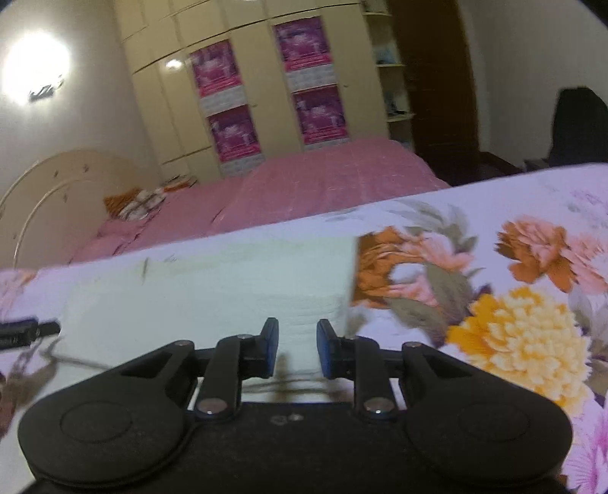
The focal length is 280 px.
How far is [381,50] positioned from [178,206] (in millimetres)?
2126

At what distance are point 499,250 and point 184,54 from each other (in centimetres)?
243.3

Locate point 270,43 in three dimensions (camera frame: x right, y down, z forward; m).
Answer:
(-0.216, -1.613, 1.654)

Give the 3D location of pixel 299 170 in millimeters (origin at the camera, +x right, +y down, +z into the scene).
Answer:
(-1, -460, 1419)

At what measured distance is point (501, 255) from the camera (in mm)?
196

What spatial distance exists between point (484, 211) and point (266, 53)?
2.124 meters

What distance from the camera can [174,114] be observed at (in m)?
1.970

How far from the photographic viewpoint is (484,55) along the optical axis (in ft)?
5.628

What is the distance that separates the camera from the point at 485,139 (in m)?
2.345

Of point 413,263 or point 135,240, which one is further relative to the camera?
point 135,240

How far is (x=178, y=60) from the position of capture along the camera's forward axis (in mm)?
1698

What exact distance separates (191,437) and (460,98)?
3103mm

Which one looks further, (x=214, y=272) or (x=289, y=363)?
(x=214, y=272)

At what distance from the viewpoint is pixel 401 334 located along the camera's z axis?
17.2cm

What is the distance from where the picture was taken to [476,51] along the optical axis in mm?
1789

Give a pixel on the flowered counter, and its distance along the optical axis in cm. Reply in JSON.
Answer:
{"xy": [532, 322], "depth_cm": 13.9}

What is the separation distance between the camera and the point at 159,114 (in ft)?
6.425

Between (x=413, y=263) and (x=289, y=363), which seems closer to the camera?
(x=289, y=363)
